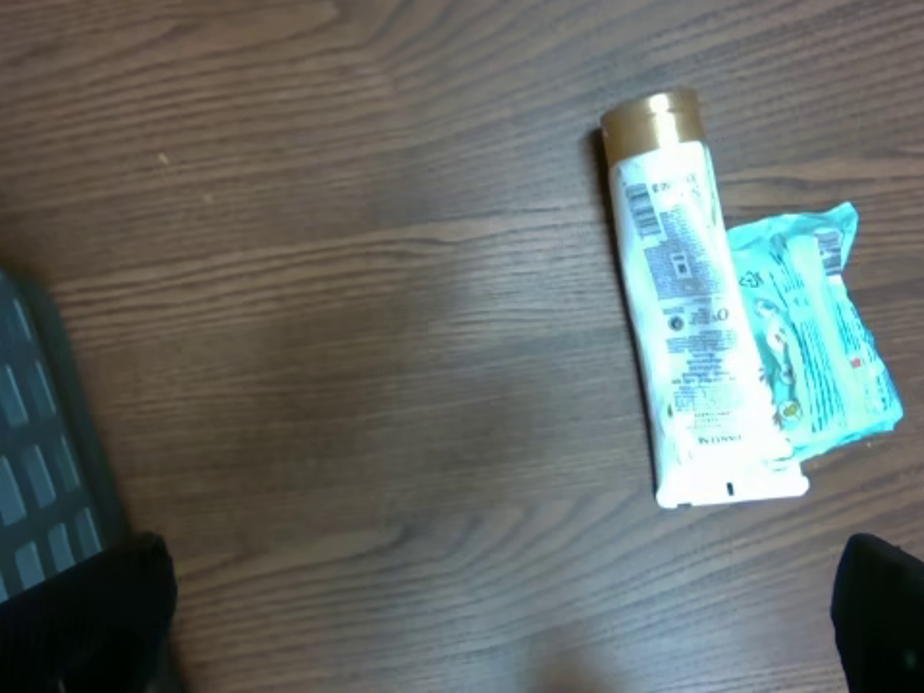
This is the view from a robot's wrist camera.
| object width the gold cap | 2.5 cm |
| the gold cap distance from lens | 29.4 cm |
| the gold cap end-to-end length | 4.6 cm |
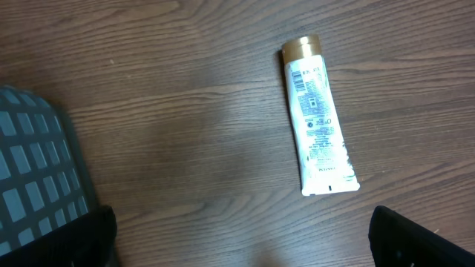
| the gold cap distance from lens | 29.3 cm |
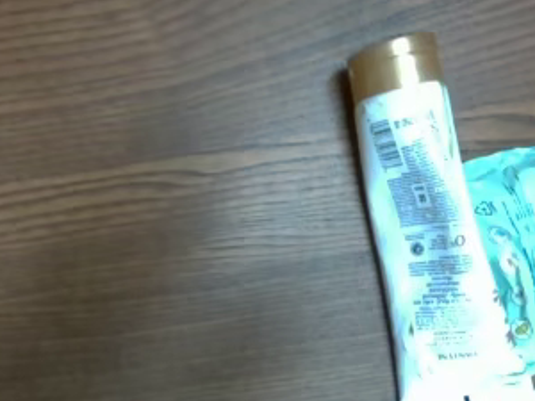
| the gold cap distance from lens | 29.4 cm |
